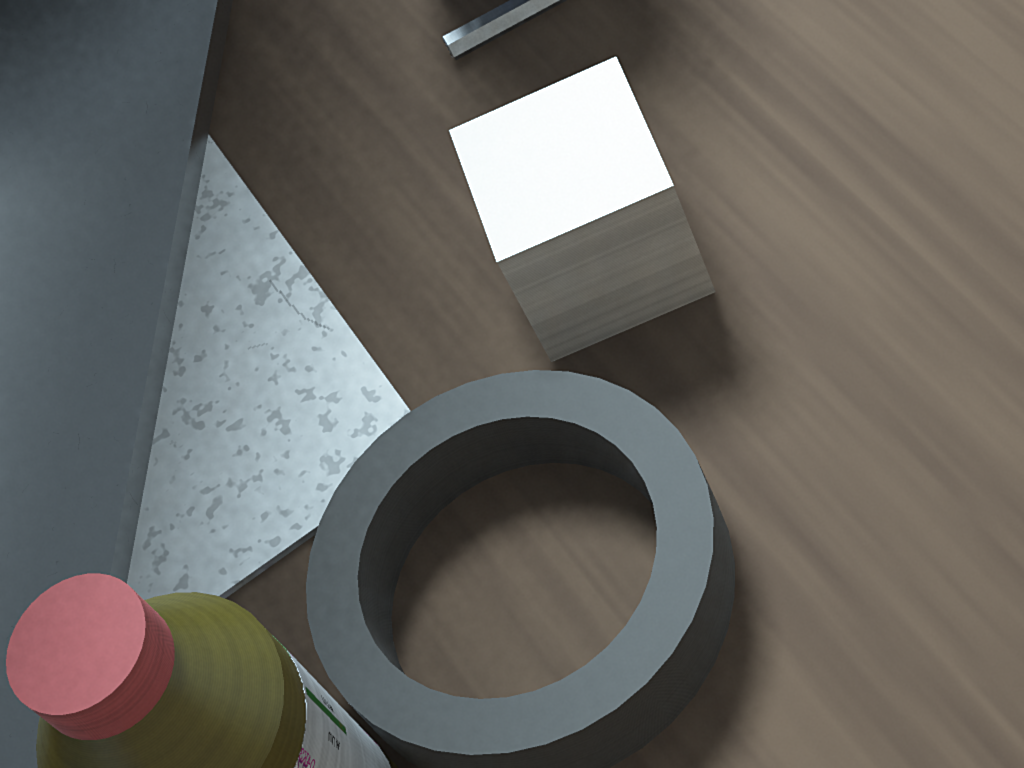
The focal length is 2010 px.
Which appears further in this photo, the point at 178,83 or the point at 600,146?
the point at 178,83

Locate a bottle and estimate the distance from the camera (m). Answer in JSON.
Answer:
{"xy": [171, 685], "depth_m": 0.397}

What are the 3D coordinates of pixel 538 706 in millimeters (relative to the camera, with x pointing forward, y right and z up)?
(461, 6, -74)

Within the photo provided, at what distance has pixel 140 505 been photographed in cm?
55.5

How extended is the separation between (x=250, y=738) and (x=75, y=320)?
8.47 inches

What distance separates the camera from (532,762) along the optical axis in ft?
1.52

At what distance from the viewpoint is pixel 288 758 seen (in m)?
0.41

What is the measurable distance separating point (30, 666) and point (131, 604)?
23 mm

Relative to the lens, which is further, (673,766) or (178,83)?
(178,83)

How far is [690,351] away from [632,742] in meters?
0.11

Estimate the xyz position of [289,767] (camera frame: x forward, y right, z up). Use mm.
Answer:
(416, -46, -79)

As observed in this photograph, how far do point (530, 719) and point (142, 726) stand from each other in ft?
0.33

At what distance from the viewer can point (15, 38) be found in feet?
2.17

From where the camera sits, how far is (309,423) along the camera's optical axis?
55.2 cm

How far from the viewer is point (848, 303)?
1.712ft

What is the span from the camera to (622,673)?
0.46 m

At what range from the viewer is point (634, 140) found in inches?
20.06

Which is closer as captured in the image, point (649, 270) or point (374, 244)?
point (649, 270)
